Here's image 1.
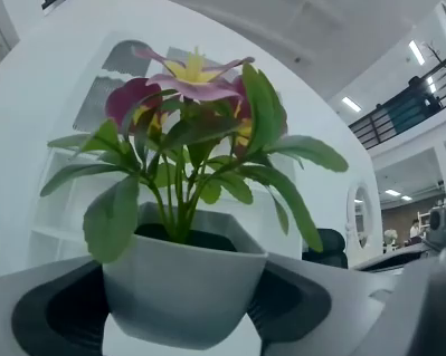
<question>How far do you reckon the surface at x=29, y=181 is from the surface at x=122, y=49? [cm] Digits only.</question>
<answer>62.7</answer>
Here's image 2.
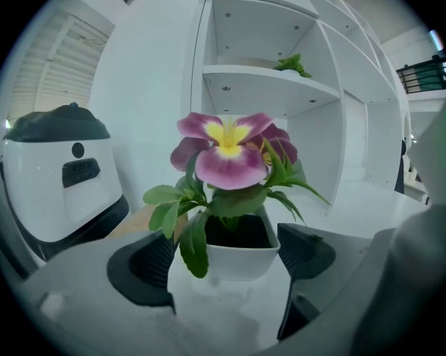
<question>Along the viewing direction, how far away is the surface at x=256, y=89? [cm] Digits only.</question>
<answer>16.3</answer>
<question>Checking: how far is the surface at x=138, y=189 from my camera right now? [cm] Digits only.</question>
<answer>54.0</answer>
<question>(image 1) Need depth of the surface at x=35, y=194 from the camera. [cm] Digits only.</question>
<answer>27.0</answer>
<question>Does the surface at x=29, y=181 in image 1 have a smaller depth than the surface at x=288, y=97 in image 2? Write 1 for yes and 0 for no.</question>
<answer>0</answer>
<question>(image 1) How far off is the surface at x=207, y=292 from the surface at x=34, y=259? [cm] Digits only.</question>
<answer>56.0</answer>
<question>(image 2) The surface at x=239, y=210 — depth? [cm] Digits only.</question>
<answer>6.9</answer>
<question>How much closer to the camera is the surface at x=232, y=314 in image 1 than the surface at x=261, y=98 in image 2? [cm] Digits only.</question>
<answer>13.1</answer>
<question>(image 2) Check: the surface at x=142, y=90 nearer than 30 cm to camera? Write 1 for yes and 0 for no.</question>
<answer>0</answer>
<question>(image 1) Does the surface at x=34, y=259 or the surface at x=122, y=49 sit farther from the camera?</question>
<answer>surface at x=122, y=49</answer>
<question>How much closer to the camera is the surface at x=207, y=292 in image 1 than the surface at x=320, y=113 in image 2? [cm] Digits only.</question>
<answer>12.4</answer>
